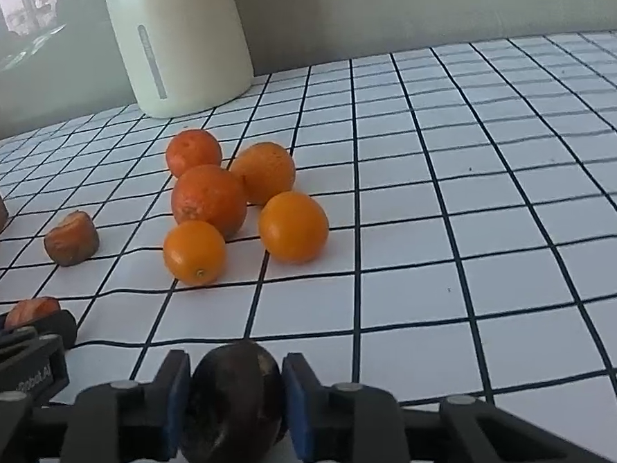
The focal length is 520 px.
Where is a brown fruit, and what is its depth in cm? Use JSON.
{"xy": [69, 242], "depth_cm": 30.8}
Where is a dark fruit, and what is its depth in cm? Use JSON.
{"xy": [235, 399], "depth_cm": 12.5}
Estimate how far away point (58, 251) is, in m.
0.31
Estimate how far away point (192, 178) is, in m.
0.28
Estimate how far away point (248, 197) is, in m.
0.30
